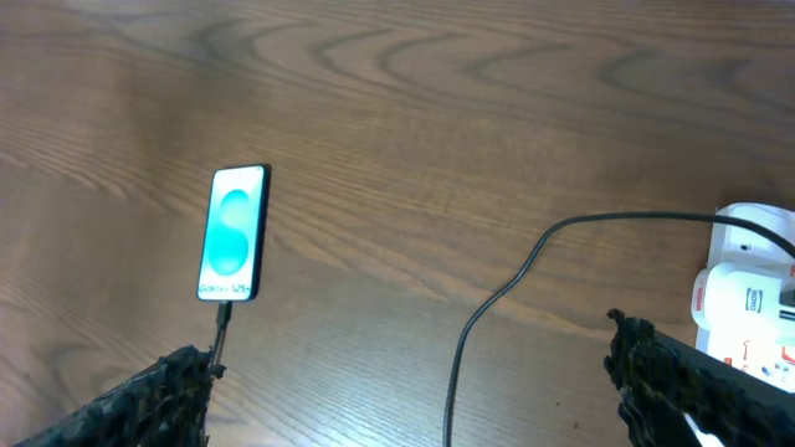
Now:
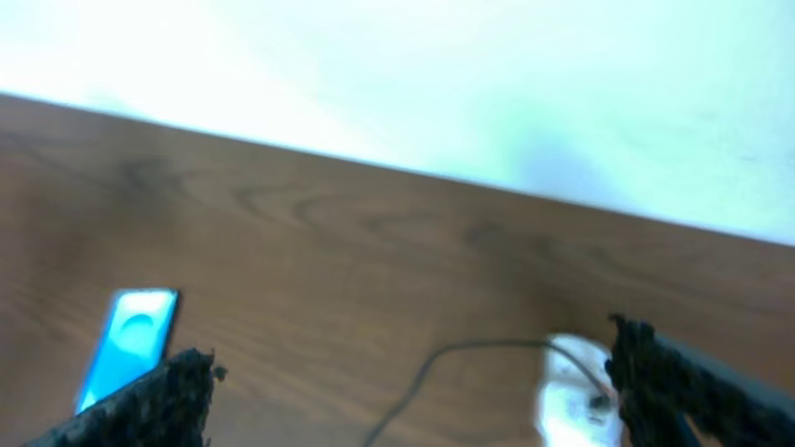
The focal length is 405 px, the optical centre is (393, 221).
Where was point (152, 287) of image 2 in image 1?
[243, 163]
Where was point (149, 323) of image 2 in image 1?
[246, 198]
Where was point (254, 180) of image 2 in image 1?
[329, 30]
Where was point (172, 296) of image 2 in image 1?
[262, 171]
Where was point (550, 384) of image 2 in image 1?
[720, 265]
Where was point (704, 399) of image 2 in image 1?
on the gripper
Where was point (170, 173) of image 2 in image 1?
[242, 35]
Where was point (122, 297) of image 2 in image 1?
[217, 174]
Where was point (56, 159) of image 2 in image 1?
[137, 36]
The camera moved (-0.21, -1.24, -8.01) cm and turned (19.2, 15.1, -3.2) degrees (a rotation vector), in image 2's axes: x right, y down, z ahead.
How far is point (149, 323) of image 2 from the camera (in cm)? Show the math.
Match in image 1: (246, 198)
Lens distortion: small
Without the rotation = (246, 198) rotated by (-19.2, -15.1, 3.2) degrees = (97, 331)
Shift in x = 97 - 149 = -52 px
Pixels from centre = 97 - 393 = -296 px
Depth = (focal length * move right - pixels from centre * move ahead) / shift = (405 * (-0.21) - (-296) * (-8.01)) / (-52) = (-85.05 - 2370.96) / (-52) = -2456.01 / (-52) = 47.2 cm
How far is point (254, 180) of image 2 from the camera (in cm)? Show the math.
Match in image 1: (329, 30)
Lens distortion: small
Without the rotation = (329, 30) rotated by (-19.2, -15.1, 3.2) degrees = (231, 165)
Shift in x = 231 - 254 = -23 px
Pixels from centre = 231 - 393 = -162 px
Depth = (focal length * move right - pixels from centre * move ahead) / shift = (405 * (-0.21) - (-162) * (-8.01)) / (-23) = (-85.05 - 1297.62) / (-23) = -1382.67 / (-23) = 60.1 cm
